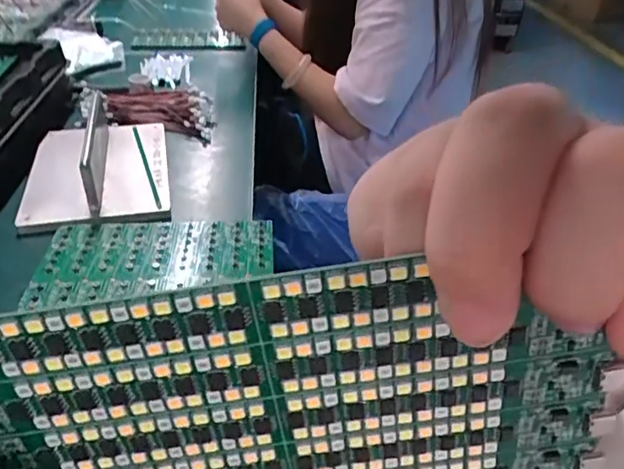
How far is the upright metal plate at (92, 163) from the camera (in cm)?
61.2
